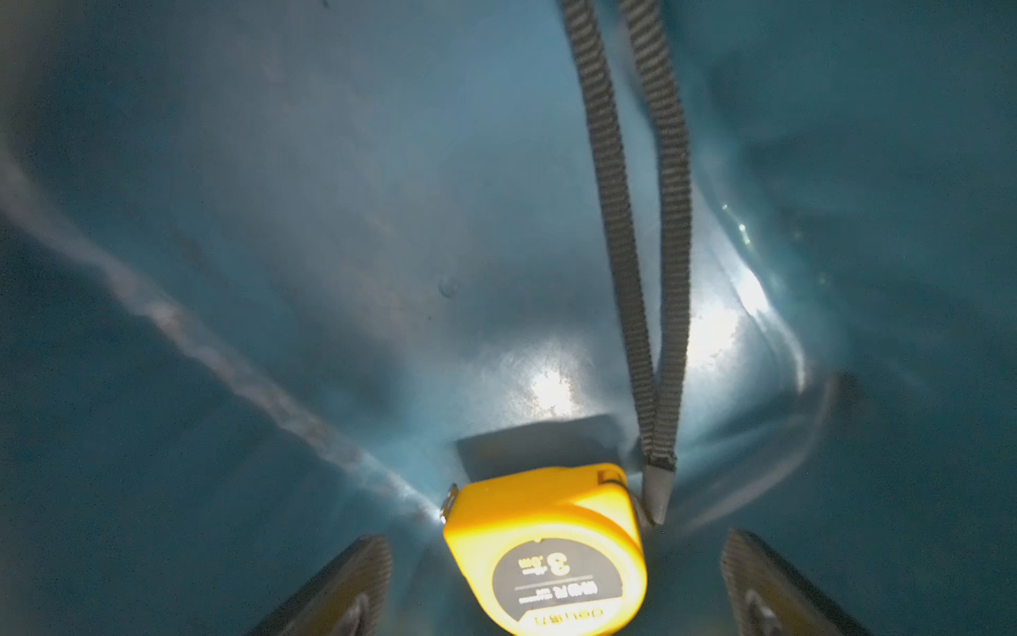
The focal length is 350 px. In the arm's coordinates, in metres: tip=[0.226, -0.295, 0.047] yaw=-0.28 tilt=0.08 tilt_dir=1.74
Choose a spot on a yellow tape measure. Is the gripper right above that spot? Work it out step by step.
Yellow tape measure: pixel (546, 556)
Where the gripper would land: (531, 516)
Error right in the picture ≈ 0.003 m
Error up in the picture ≈ -0.012 m
Picture right, in the arm's axes = (cos(yaw), sin(yaw)) = (cos(-0.28), sin(-0.28)) = (0.961, -0.276)
Picture up, in the arm's axes = (-sin(yaw), cos(yaw)) = (0.276, 0.961)
Move = error right × picture right + error up × picture up = 0.003 × (0.961, -0.276) + (-0.012) × (0.276, 0.961) = (0.000, -0.012) m
Goal = tip + move = (0.226, -0.295) + (0.000, -0.012) = (0.226, -0.307) m
Length of the move = √(0.000² + (-0.012)²) = 0.012 m
Lined up (within 0.02 m)? 0.012 < 0.02, so yes
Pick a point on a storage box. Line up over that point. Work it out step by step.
Storage box: pixel (330, 247)
Where the gripper would land: (531, 516)
Error right in the picture ≈ -0.057 m
Error up in the picture ≈ 0.066 m
Picture right, in the arm's axes = (cos(yaw), sin(yaw)) = (cos(-0.28), sin(-0.28)) = (0.961, -0.276)
Picture up, in the arm's axes = (-sin(yaw), cos(yaw)) = (0.276, 0.961)
Move = error right × picture right + error up × picture up = -0.057 × (0.961, -0.276) + 0.066 × (0.276, 0.961) = (-0.037, 0.079) m
Goal = tip + move = (0.226, -0.295) + (-0.037, 0.079) = (0.189, -0.216) m
Length of the move = √((-0.037)² + 0.079²) = 0.087 m
Lined up already (within 0.02 m)? 0.087 ≥ 0.02, so no
